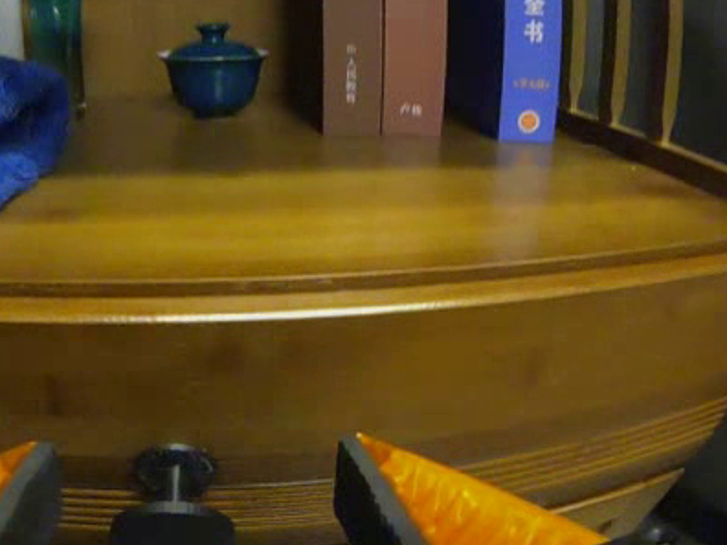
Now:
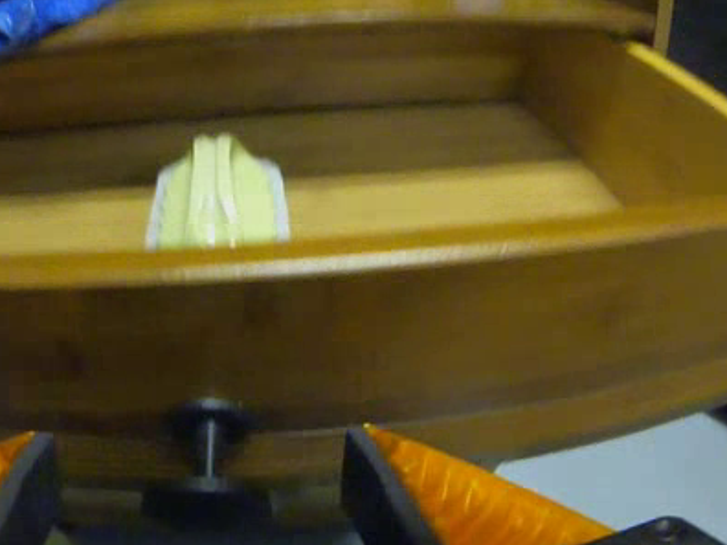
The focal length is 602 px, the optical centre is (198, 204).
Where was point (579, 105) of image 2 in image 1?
hidden
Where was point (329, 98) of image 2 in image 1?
hidden
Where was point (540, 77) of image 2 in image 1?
hidden
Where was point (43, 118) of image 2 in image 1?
out of view
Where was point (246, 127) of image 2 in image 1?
hidden
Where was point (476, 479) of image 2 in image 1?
on the gripper
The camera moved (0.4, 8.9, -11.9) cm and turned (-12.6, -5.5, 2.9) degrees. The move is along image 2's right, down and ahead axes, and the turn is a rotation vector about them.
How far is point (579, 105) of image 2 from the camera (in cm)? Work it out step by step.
In image 1: hidden, so can't triangulate
Estimated depth ≈ 34.2 cm
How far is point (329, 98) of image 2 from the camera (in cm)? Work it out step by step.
In image 1: hidden, so can't triangulate
Estimated depth ≈ 43.7 cm
